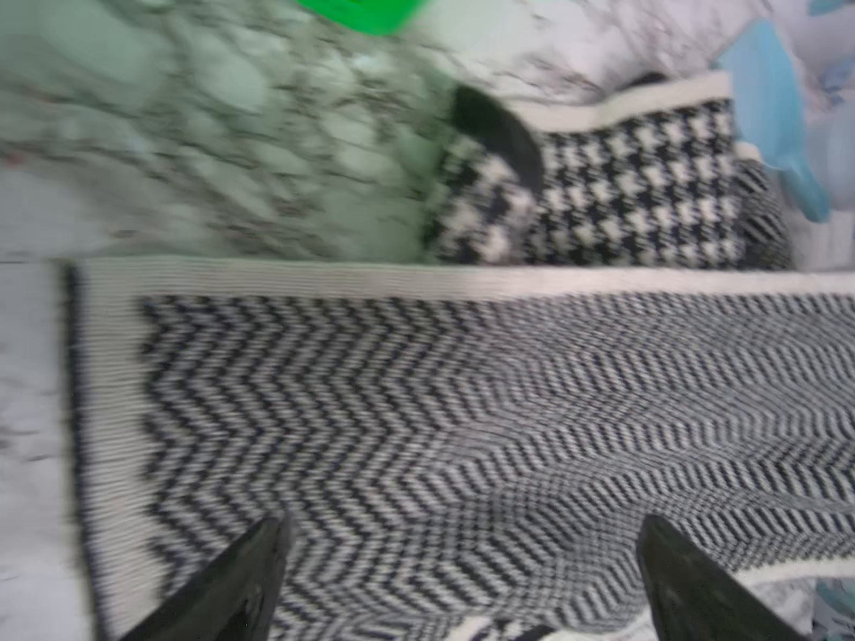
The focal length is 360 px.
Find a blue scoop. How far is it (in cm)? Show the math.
Pixel: (768, 103)
Edges: (741, 32), (805, 216)
Span in the image = sqrt((805 - 741)^2 + (216 - 32)^2) = 195 px
Physical span ≈ 19.9 cm
Distance from the camera = focal length * physical span / span in the image = 360 * 19.9 / 195 = 36.7 cm
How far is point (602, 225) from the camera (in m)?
0.218
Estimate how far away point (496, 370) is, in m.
0.176
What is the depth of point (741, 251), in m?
0.235
